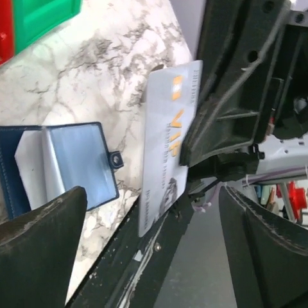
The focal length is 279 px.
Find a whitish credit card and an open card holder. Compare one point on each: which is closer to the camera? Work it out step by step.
Whitish credit card: pixel (168, 147), depth ≈ 14.4 cm
Open card holder: pixel (85, 164), depth ≈ 32.3 cm
Comparison: 14.4 < 32.3
Answer: whitish credit card
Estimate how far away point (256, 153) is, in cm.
43.9
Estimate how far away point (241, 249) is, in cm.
10.8
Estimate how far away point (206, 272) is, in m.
0.552
